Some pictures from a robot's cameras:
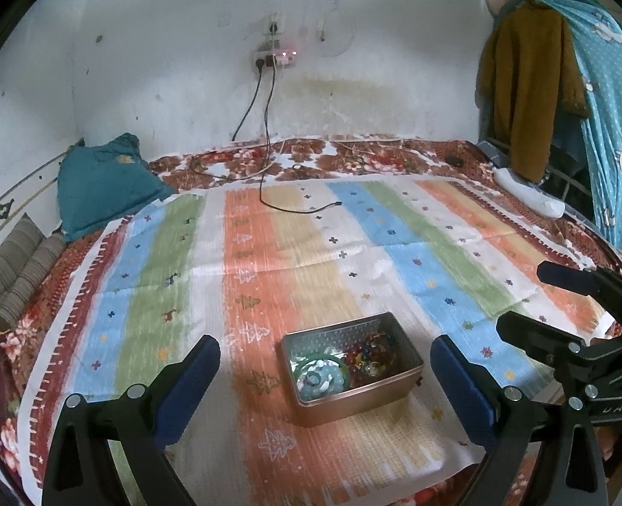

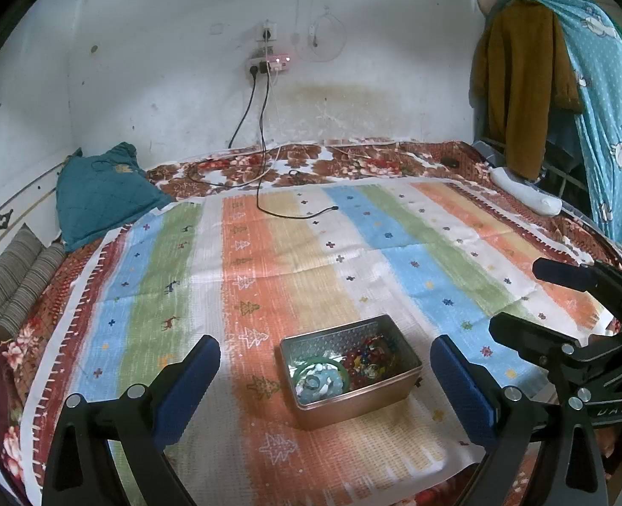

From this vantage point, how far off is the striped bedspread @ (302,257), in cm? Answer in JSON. {"result_cm": 52.0}
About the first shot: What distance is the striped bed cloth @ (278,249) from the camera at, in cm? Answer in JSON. {"result_cm": 52.4}
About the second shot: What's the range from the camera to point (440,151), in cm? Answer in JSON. {"result_cm": 112.3}
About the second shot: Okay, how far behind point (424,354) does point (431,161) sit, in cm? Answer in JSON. {"result_cm": 75.3}
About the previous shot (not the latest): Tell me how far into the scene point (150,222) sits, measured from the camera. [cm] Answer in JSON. {"result_cm": 60.9}
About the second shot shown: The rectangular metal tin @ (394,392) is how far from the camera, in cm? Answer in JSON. {"result_cm": 24.8}
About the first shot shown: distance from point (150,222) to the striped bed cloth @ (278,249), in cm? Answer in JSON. {"result_cm": 38.7}
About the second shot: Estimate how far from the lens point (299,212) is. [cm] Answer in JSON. {"result_cm": 68.4}
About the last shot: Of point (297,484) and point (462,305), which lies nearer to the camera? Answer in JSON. {"result": "point (297,484)"}
